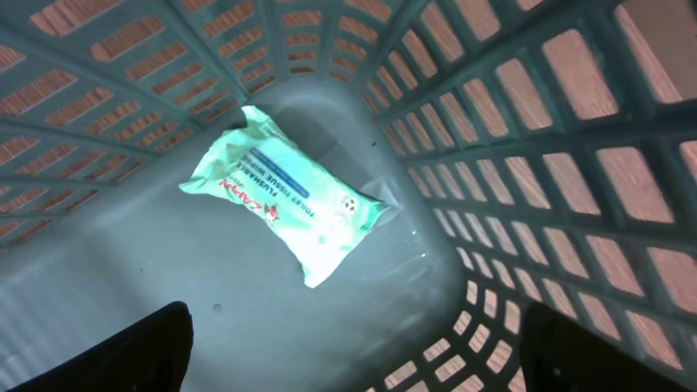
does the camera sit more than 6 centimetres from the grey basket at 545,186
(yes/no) Yes
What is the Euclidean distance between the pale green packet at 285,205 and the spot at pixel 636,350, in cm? 19.2
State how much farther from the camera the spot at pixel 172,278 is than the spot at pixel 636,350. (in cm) 12.6
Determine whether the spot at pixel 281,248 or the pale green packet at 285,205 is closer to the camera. pale green packet at 285,205
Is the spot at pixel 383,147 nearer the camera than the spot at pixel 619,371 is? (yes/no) No
